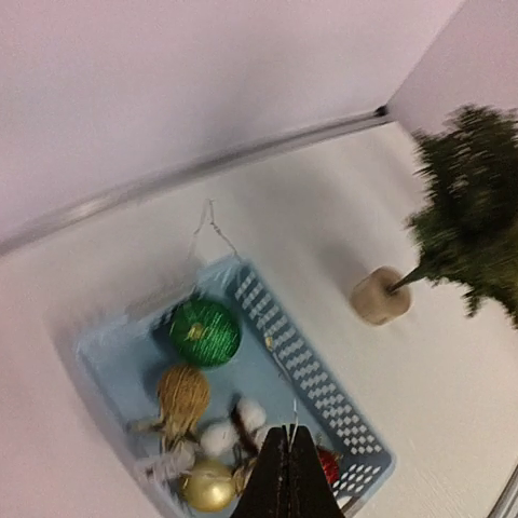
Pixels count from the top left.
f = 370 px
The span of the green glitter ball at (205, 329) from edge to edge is 7 cm.
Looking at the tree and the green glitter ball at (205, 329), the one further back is the green glitter ball.
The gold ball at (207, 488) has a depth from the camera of 31 cm.
